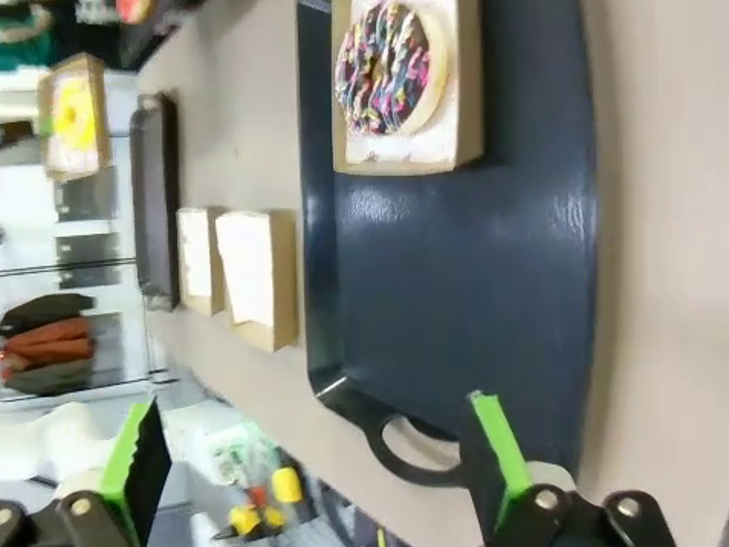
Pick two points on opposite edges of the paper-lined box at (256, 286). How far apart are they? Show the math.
Actual size ≈ 16.1 cm
Edge pixels: (255, 211), (258, 347)
Size in pixels = sqrt((258 - 255)^2 + (347 - 211)^2) = 136 px
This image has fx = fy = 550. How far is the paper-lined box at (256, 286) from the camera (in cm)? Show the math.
Depth = focal length * actual size / size in pixels = 550 * 16.1 / 136 = 65.1 cm
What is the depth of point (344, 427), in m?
0.514
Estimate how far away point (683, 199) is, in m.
0.219
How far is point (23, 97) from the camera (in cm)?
397.2
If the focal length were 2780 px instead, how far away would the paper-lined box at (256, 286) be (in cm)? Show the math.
Depth = focal length * actual size / size in pixels = 2780 * 16.1 / 136 = 329.1 cm
